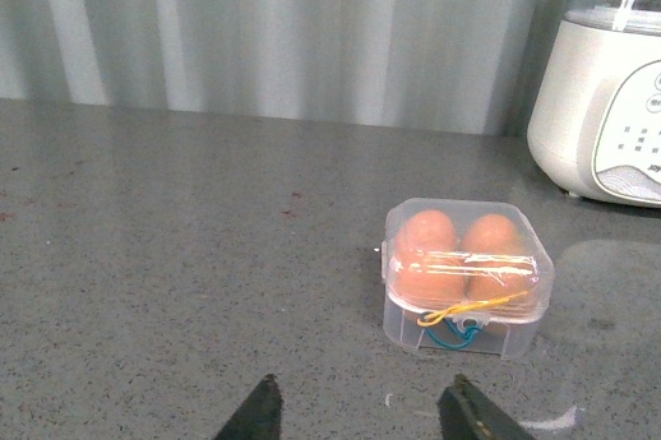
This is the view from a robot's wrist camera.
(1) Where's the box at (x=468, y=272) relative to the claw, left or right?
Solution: right
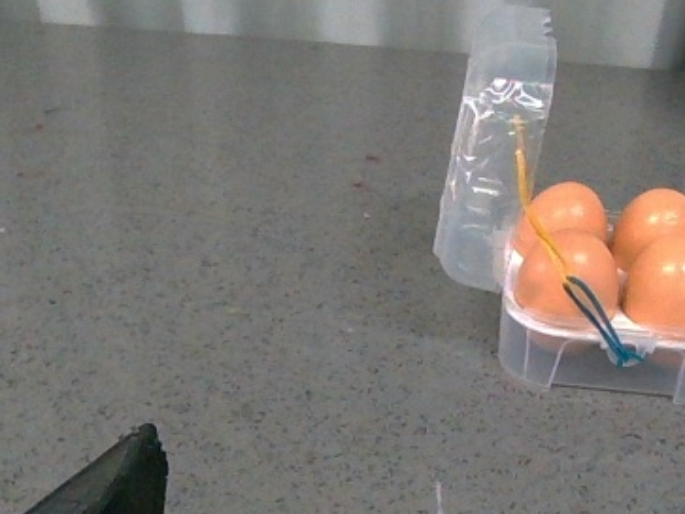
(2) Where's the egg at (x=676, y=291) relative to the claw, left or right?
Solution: right
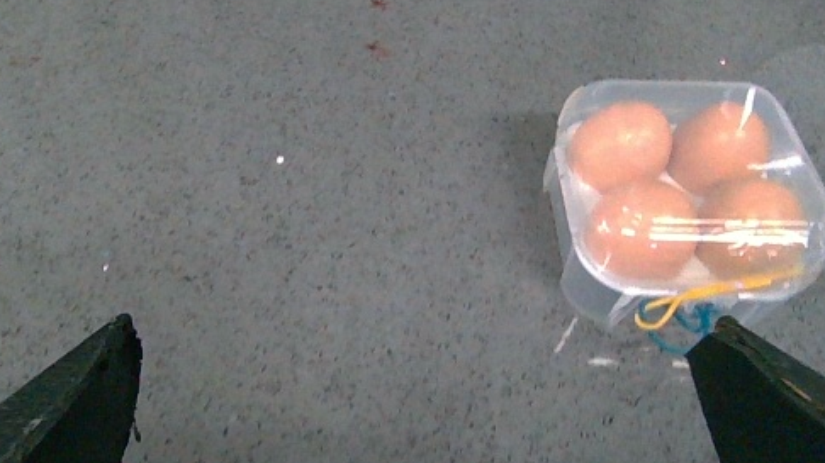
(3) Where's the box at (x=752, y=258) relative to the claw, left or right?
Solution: right
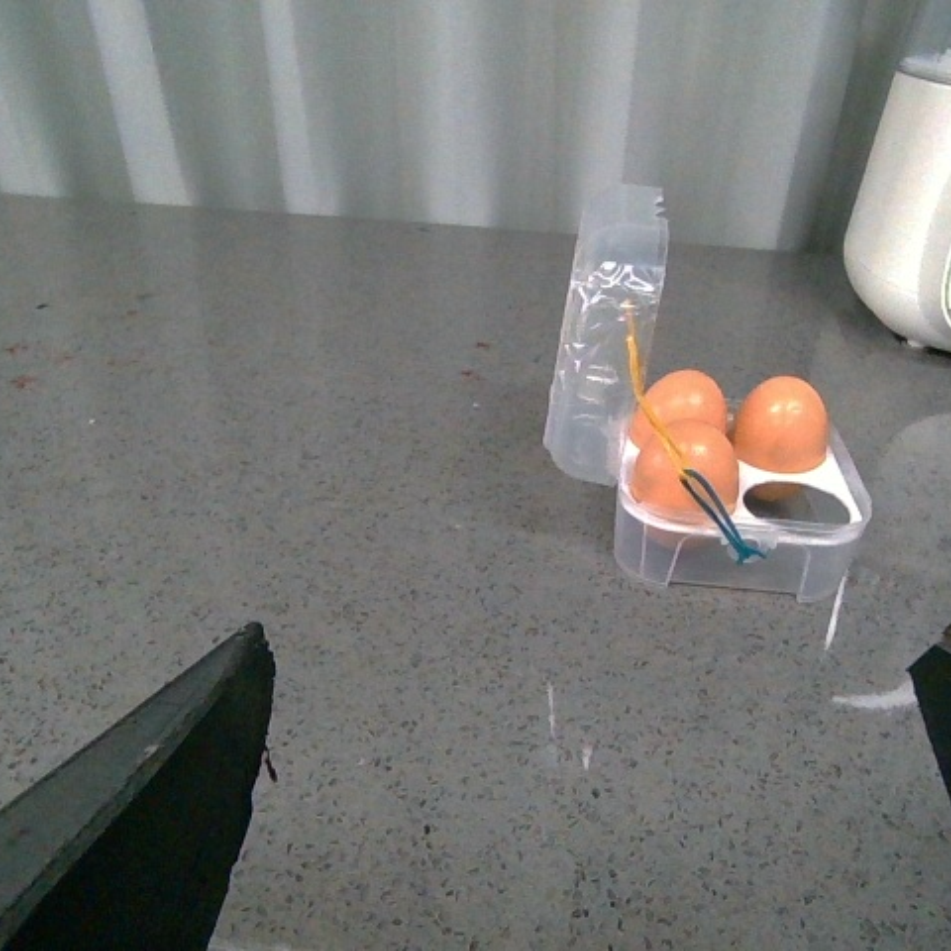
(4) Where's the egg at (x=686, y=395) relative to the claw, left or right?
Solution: right
